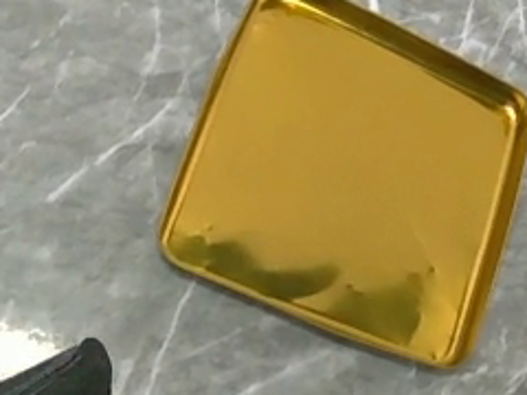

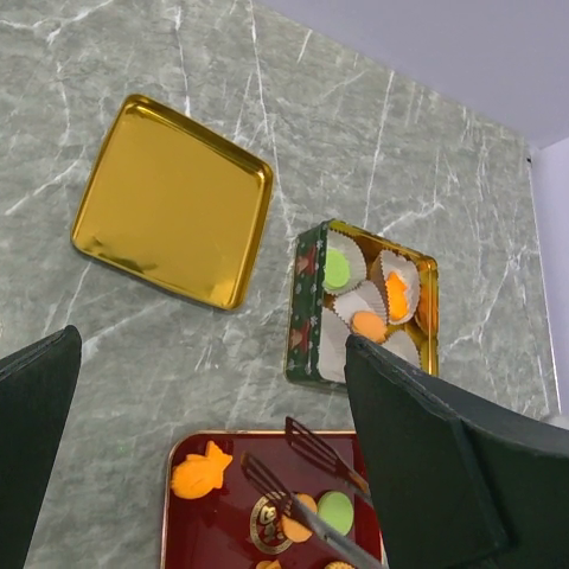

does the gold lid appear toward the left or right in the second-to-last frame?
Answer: right
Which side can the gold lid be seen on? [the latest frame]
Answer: left
